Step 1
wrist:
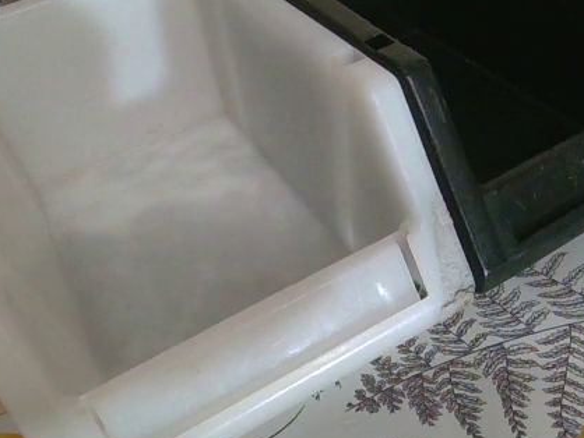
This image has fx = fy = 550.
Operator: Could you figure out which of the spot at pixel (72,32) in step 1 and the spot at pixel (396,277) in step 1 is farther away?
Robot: The spot at pixel (72,32) in step 1 is deeper.
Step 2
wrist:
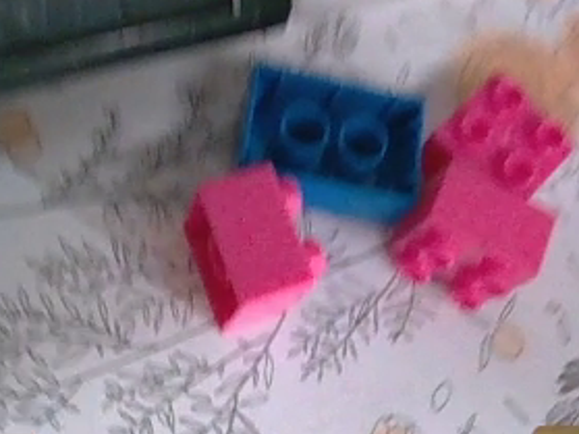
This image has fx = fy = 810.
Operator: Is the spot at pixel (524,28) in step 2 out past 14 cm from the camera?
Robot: yes
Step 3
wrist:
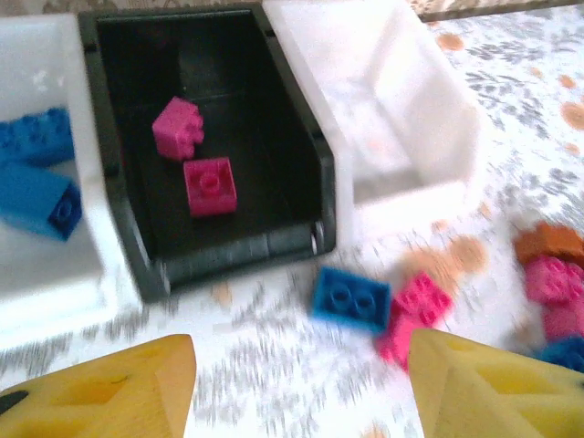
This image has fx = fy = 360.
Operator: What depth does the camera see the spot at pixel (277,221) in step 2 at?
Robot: Maybe 19 cm.
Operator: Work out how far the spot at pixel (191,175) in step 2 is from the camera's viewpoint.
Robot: The camera is 22 cm from the spot at pixel (191,175) in step 2.
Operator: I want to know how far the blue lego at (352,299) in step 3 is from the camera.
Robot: Roughly 23 cm.
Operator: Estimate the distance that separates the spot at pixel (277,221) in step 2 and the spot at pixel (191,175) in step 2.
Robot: That's roughly 4 cm.
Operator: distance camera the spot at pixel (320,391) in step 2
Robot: Roughly 21 cm from the viewpoint.
